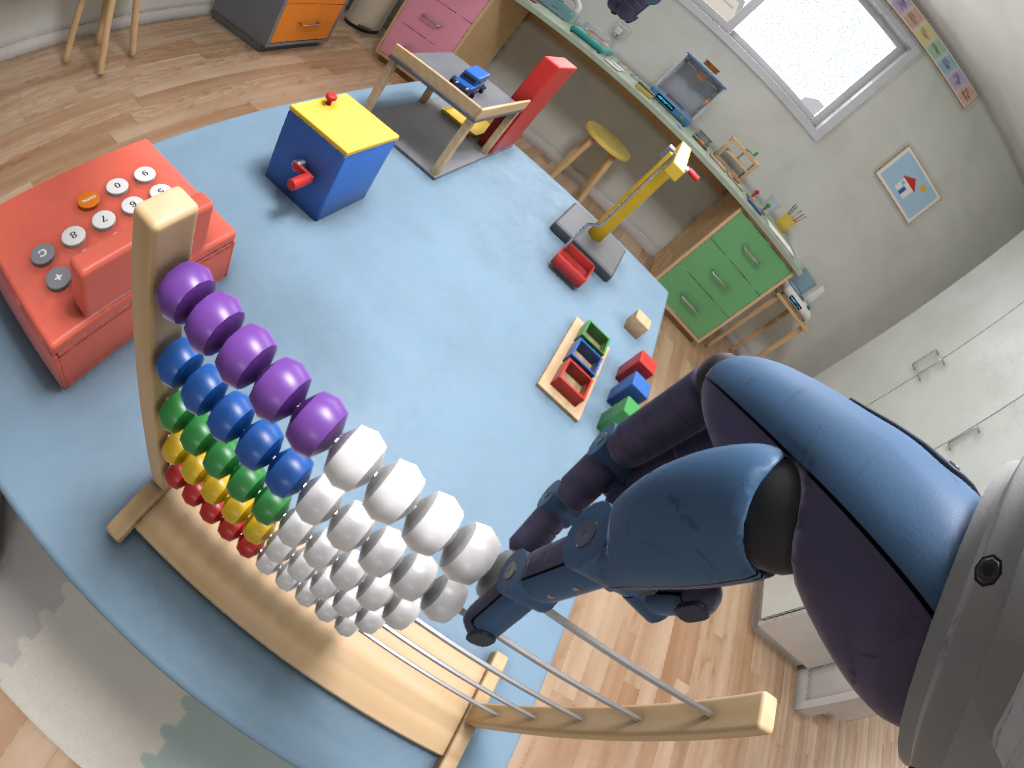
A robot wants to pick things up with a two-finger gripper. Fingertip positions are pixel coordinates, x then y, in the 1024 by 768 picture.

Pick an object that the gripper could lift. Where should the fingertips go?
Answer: [[547, 259], [578, 292]]

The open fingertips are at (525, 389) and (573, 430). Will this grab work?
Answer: No

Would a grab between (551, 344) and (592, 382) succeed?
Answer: Yes

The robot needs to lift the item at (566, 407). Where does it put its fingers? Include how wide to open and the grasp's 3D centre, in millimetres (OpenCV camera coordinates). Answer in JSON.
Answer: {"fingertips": [[548, 357], [591, 397]], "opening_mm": 90, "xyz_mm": [86, -9, 707]}

